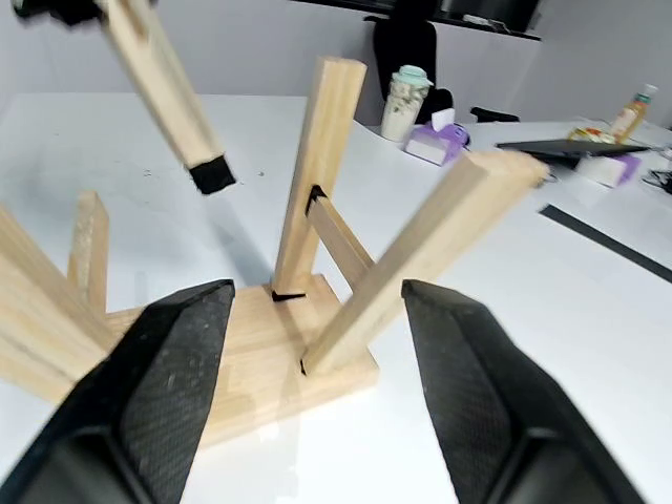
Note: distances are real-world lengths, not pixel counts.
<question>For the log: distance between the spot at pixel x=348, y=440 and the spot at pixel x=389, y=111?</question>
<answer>708 mm</answer>
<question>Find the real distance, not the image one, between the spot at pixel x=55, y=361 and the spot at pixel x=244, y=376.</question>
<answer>145 mm</answer>
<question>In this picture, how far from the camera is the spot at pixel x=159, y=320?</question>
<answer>70 mm</answer>
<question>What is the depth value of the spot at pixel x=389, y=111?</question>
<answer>738 mm</answer>
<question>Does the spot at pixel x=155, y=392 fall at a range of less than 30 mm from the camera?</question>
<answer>no</answer>
